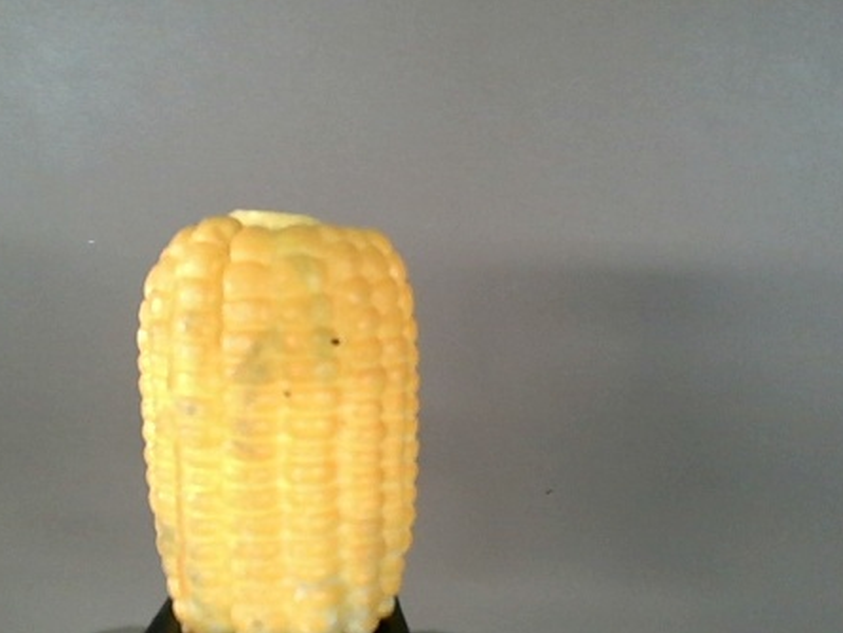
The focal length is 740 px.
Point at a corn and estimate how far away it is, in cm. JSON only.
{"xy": [275, 317], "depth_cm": 11.1}
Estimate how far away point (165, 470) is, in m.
0.12
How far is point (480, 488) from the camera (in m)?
0.40
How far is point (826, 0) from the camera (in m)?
0.33
